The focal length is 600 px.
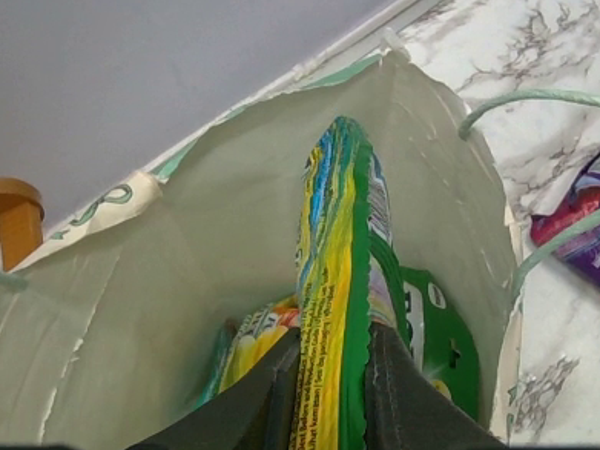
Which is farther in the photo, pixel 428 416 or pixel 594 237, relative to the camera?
pixel 594 237

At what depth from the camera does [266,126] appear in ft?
0.862

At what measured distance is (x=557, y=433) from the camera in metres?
0.387

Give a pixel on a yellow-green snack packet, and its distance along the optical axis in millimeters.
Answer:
(332,243), 145 millimeters

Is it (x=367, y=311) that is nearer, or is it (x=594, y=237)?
(x=367, y=311)

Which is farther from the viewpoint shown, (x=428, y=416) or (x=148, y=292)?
(x=148, y=292)

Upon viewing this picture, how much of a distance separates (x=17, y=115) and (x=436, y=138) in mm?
321

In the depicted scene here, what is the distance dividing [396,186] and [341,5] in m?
0.329

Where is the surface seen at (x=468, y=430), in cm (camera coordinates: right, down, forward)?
(2.3, 2.8, 8.0)

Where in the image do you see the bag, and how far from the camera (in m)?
[148,304], 0.295 m

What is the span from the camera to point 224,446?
0.250ft

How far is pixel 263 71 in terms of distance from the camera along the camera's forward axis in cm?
57.3

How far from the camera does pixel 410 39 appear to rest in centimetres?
57.9

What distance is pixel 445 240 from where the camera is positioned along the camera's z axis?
0.301 metres

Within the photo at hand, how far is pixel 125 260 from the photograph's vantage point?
26.1cm

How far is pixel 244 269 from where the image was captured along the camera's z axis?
34.2cm

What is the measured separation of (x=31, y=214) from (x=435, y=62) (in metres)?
0.377

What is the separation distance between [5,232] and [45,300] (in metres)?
0.133

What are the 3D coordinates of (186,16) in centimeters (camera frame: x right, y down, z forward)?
(-8.5, -15.9, 48.2)
